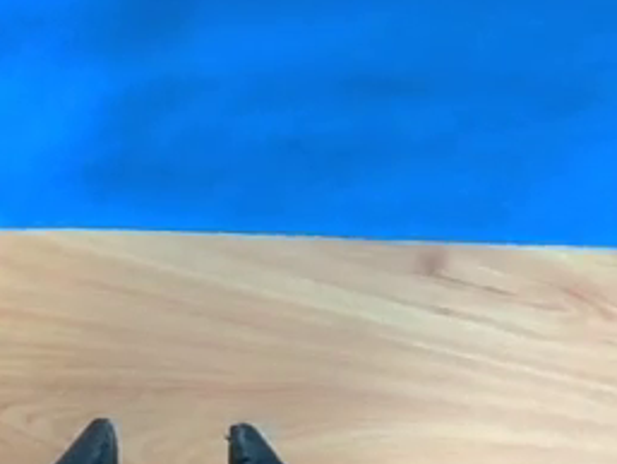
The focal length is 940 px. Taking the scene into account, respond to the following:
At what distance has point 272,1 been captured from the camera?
153 millimetres

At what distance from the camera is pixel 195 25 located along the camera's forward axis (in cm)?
15.4

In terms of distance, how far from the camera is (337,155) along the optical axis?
177 mm

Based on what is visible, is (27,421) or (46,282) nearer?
(46,282)

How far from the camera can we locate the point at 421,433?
0.838 ft

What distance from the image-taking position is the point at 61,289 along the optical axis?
7.90 inches

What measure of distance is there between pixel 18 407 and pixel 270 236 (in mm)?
85

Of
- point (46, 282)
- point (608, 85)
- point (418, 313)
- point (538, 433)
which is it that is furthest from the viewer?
point (538, 433)

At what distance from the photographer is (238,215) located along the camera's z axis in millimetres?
186

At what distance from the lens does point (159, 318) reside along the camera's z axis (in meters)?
0.211

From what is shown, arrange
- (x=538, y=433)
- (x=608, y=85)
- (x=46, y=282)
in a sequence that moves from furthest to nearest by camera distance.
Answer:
(x=538, y=433), (x=46, y=282), (x=608, y=85)

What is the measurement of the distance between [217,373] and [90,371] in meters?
0.031

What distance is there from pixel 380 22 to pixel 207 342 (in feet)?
0.301

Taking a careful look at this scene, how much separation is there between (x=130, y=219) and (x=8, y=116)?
3.3 cm

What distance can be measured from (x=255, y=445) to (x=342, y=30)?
0.070 metres

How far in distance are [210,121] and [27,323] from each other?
7.3 centimetres

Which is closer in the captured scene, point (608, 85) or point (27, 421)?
point (608, 85)

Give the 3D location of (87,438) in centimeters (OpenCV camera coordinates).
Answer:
(-3.2, 3.0, 13.1)

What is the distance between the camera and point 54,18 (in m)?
0.150

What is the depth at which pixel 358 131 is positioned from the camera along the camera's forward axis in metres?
0.174

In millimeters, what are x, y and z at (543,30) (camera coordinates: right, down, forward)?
(38, -33, 163)

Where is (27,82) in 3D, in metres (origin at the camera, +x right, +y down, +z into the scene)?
(-0.048, -0.025, 0.158)

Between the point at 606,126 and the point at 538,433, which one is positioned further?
the point at 538,433
